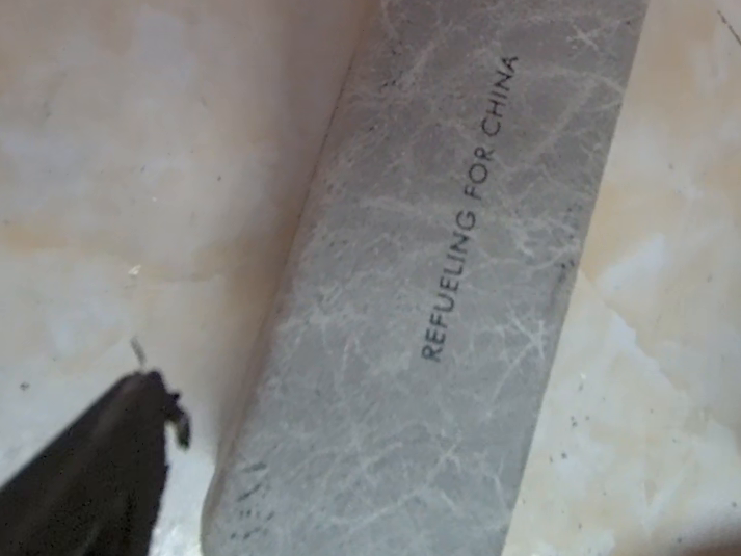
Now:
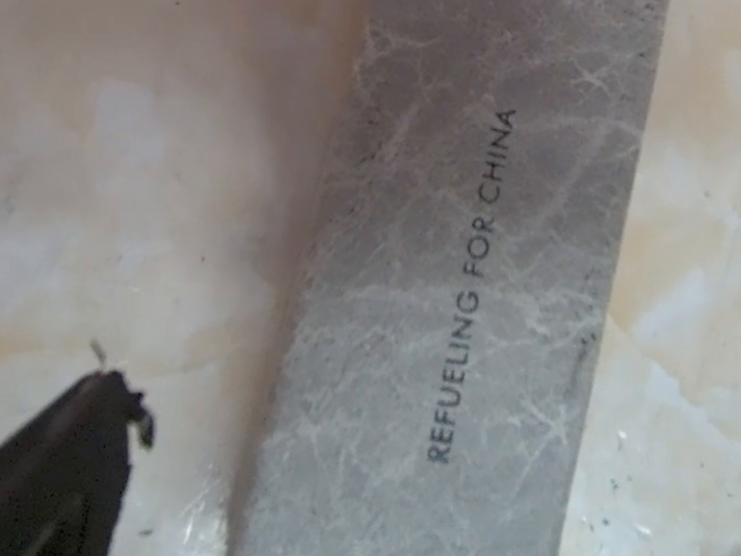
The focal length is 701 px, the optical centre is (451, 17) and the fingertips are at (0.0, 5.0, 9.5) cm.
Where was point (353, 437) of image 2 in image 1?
[358, 329]
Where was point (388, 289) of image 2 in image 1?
[397, 201]
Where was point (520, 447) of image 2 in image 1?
[502, 354]
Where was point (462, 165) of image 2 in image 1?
[469, 100]
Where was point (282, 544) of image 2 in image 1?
[288, 420]
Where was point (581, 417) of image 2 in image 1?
[555, 337]
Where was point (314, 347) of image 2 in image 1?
[329, 246]
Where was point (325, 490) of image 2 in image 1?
[330, 375]
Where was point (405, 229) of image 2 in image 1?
[416, 150]
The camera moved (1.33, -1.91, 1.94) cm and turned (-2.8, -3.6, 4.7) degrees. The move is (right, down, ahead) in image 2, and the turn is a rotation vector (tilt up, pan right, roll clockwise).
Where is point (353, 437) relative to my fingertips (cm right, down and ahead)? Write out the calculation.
Same point in image 1: (358, 329)
Lens distortion: small
Corrected for the turn = (358, 329) rotated by (2.8, 3.6, -4.7) degrees = (428, 292)
Disparity in y = 292 − 437 = -145 px
Pixels from centre = 292 − 17 = 275 px
Depth = (focal length × move down − pixels from centre × move ahead) ÷ disparity = (701 × (-1.91) − 275 × 1.94) ÷ (-145) = (-1338.91 − 533.5) ÷ (-145) = -1872.41 ÷ (-145) = 12.9 cm
Right of the camera ≈ -1.8 cm
Down from the camera ≈ 7.2 cm
From the fingertips = (right, down, depth) − fingertips = (-1.8, 7.2, 12.9) − (0.0, 5.0, 9.5) = (-1.8, 2.2, 3.4) cm
Is that point where the fingertips would close? no
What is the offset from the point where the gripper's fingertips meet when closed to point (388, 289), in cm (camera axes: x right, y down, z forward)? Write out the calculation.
Same point in image 1: (397, 201)
Lens distortion: small
Corrected for the turn = (397, 201) rotated by (2.8, 3.6, -4.7) degrees = (455, 166)
Disparity in y = 166 − 289 = -123 px
Pixels from centre = 166 − 17 = 149 px
Depth = (focal length × move down − pixels from centre × move ahead) ÷ disparity = (701 × (-1.91) − 149 × 1.94) ÷ (-123) = (-1338.91 − 289.06) ÷ (-123) = -1627.97 ÷ (-123) = 13.2 cm
Right of the camera ≈ -1.2 cm
Down from the camera ≈ 4.8 cm
From the fingertips = (right, down, depth) − fingertips = (-1.2, 4.8, 13.2) − (0.0, 5.0, 9.5) = (-1.2, -0.2, 3.7) cm
Is that point where the fingertips would close? no
